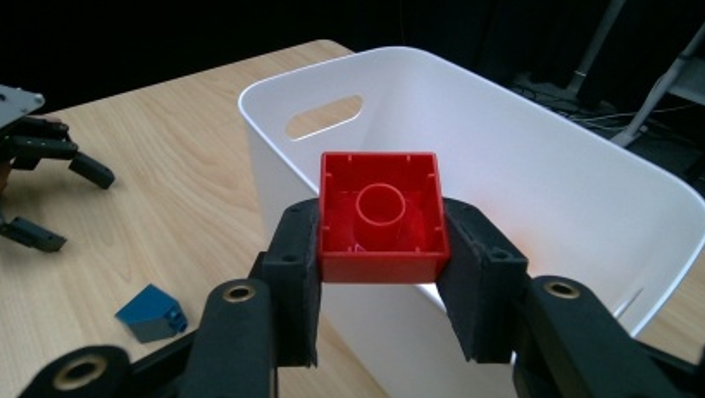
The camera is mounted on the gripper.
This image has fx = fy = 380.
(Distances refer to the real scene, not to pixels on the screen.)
direct distance point column 621, row 50–point column 130, row 343: 2.186 m
dist point column 519, row 224 to point column 574, row 45: 2.037 m
point column 305, row 85 distance to camera: 0.295 m
spatial distance point column 216, row 18 to point column 50, row 128: 0.809 m
farther from viewpoint point column 130, row 343 vs point column 574, row 45: point column 574, row 45
sensor-to-point column 216, row 18 distance: 1.030 m
sensor-to-point column 621, row 50 distance: 1.744 m
